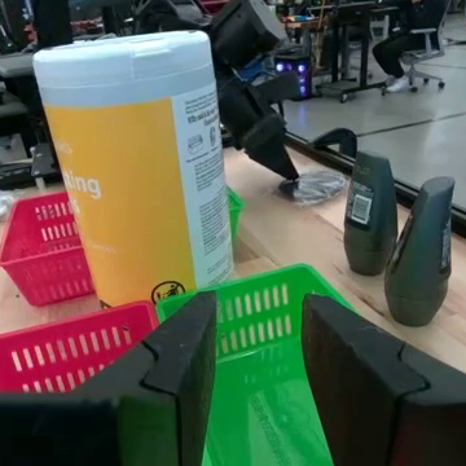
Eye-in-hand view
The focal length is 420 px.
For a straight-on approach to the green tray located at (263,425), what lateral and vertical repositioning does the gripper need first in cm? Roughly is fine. right by 2 cm / down by 14 cm
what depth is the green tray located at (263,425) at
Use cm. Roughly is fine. about 25 cm
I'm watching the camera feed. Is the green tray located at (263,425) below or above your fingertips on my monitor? below
